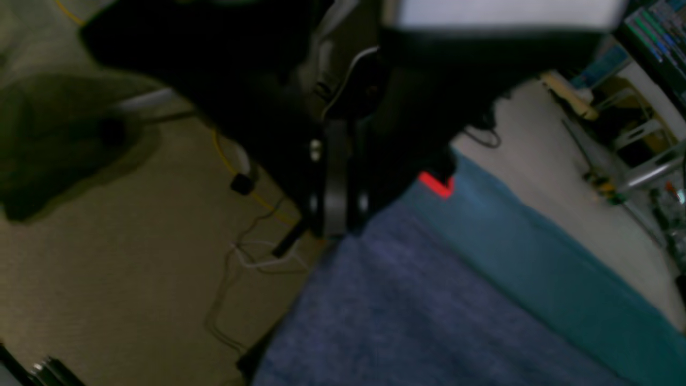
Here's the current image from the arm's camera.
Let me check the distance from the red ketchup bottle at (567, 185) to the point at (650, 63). Red ketchup bottle not found
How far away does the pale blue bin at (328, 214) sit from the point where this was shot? Not found
